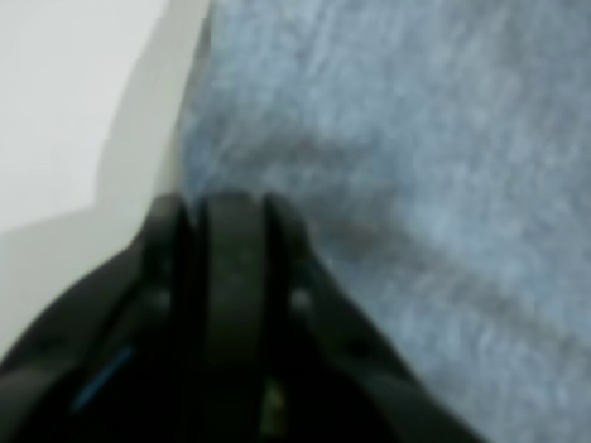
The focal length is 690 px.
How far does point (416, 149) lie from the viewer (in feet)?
0.507

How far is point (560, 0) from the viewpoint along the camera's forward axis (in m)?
0.173

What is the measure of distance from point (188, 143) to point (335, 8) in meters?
0.042

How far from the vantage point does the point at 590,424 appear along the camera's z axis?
0.552ft

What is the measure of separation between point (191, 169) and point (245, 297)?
0.048 m

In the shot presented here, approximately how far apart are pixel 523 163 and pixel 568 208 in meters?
0.017

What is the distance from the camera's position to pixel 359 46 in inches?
5.89

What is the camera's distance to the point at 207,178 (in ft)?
0.448

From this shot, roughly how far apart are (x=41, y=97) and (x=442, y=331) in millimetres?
97

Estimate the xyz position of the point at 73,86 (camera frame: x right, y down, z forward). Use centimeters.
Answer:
(-4.3, -2.6, 13.2)

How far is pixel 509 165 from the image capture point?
0.166 m

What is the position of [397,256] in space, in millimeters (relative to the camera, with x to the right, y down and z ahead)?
(21, 8, 151)

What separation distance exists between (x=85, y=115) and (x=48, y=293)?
36 mm

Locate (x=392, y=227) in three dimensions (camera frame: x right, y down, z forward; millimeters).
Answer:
(20, 2, 151)

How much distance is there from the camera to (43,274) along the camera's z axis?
13.1 centimetres

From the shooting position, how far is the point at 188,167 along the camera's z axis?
0.137 m

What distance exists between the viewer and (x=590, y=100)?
176mm

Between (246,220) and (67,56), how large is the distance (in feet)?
0.180
